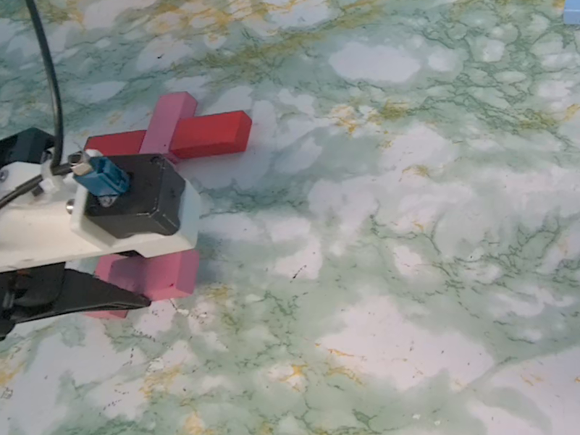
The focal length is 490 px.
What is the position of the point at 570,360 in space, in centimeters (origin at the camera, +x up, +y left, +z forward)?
(-7.7, -15.6, 24.4)

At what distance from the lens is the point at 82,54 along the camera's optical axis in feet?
1.920

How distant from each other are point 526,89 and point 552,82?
2.0 centimetres

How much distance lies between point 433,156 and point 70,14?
0.465 meters

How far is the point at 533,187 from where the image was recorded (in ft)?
0.964

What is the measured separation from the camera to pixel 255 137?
0.429 m

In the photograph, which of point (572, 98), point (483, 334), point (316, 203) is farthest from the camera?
point (316, 203)

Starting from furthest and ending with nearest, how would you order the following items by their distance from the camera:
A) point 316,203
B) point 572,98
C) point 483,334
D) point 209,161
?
point 209,161 → point 316,203 → point 572,98 → point 483,334

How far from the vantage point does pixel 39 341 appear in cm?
43.7

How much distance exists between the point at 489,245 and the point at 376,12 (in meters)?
0.238

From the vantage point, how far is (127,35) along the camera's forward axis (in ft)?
1.867

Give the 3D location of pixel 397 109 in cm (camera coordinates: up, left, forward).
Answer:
(7.9, -8.5, 37.3)

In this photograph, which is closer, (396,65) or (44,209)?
(44,209)

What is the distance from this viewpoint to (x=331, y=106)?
1.331ft

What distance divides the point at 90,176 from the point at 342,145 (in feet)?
0.591

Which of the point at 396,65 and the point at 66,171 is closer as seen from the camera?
the point at 66,171

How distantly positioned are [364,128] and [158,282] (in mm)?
177

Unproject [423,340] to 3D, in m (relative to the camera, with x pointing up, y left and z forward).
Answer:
(-0.071, -0.082, 0.291)

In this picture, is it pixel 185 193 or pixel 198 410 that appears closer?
pixel 185 193

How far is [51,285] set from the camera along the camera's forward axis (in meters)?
0.312

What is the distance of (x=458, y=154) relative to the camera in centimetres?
33.2

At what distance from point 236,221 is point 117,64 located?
0.792 feet

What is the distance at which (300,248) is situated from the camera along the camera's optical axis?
362 millimetres
